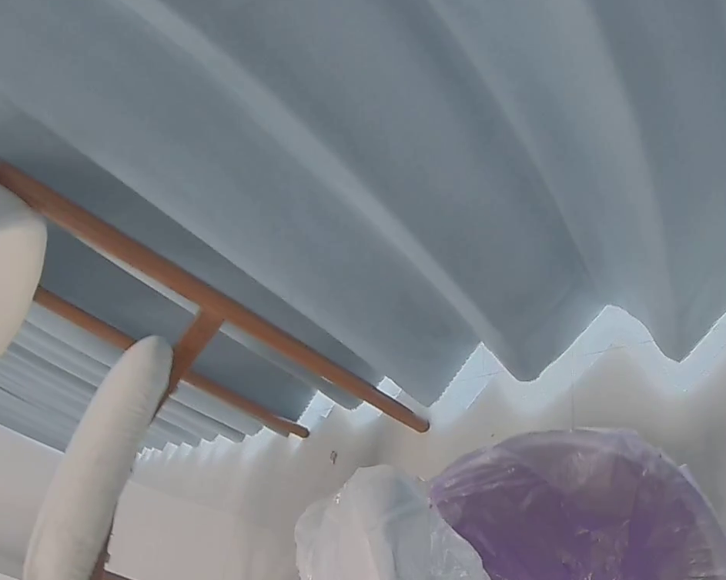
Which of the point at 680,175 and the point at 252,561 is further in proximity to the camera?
the point at 252,561

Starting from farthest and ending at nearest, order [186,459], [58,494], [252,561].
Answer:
[186,459] → [252,561] → [58,494]

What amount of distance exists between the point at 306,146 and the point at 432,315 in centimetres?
32.0

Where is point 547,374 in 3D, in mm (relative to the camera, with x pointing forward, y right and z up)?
(523, 263, -111)

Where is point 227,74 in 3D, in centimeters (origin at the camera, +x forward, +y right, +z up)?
(30.5, -10.6, 17.3)

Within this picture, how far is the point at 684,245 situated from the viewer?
0.34 metres

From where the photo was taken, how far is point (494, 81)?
1.070 ft

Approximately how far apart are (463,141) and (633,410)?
364 mm

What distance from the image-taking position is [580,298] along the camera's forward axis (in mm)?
481

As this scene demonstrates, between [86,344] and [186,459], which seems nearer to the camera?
[86,344]

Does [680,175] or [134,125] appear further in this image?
[134,125]

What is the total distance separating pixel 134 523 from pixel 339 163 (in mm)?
1536

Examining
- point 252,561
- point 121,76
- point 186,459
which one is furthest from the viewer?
point 186,459

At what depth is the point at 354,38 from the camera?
310 millimetres

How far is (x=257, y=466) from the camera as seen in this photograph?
3.011 ft

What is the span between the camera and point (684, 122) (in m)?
0.28

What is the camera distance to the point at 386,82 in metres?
0.33

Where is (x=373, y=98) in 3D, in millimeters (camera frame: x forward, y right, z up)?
(338, 6, 163)

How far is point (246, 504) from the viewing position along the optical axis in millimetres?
854

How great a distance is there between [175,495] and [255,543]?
53.0 cm

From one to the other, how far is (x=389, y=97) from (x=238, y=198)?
7.79 inches

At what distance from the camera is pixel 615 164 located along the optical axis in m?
0.29

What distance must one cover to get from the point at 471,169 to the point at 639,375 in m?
0.33
